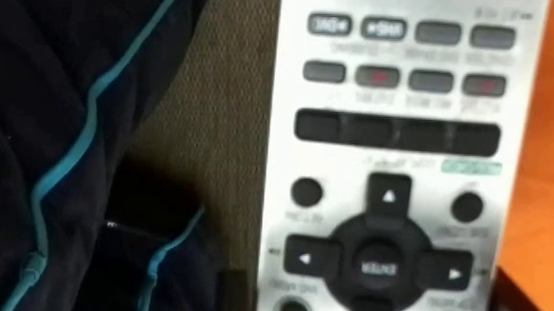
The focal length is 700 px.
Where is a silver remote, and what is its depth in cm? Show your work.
Position in the image: (382, 155)
Opposite edges: (267, 148), (516, 170)
Span in the image = sqrt((516 - 267)^2 + (170 - 148)^2) = 250 px
Physical span ≈ 4.6 cm
Depth = focal length * physical span / span in the image = 700 * 4.6 / 250 = 12.9 cm
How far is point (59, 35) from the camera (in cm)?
27.9
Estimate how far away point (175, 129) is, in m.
0.417
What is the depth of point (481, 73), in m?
0.123
